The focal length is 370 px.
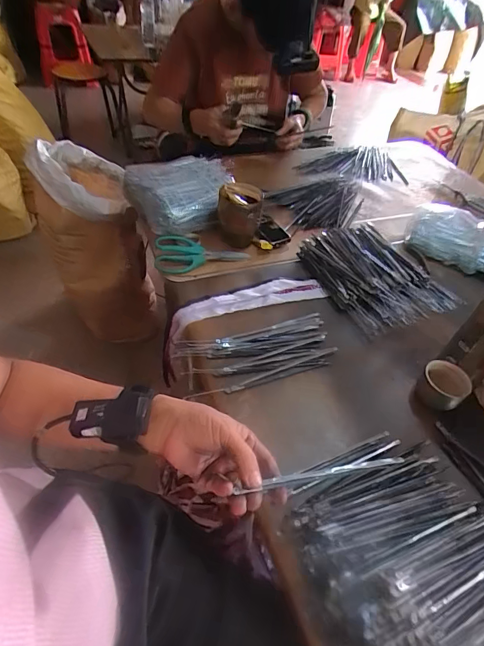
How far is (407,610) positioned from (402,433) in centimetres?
21.8

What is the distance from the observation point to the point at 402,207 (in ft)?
2.984

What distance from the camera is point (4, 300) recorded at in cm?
168.6

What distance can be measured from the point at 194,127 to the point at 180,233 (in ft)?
1.235

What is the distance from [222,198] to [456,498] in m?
0.584

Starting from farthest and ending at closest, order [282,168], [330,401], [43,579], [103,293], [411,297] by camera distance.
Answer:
[103,293] → [282,168] → [411,297] → [330,401] → [43,579]

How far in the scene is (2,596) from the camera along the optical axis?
0.803 ft

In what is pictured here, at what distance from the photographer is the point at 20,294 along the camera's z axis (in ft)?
5.525

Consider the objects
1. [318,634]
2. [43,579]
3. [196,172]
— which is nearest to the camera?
[43,579]

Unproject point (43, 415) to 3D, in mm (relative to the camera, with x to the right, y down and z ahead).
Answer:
(-197, 92, 371)

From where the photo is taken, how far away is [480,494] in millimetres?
451

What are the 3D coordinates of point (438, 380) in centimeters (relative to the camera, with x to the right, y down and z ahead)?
(29.3, 8.5, 55.7)

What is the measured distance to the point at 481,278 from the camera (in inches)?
29.77

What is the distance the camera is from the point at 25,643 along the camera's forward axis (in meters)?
0.260

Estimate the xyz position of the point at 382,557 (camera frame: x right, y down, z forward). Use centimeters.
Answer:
(14.3, 23.8, 37.9)

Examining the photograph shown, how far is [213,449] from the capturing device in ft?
1.169

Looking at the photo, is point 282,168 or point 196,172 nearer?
point 196,172

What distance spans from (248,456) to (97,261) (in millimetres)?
901

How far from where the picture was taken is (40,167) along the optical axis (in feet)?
3.196

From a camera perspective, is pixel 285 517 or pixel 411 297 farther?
pixel 411 297

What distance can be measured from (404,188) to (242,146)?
469 millimetres

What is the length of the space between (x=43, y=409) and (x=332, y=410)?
1.192ft
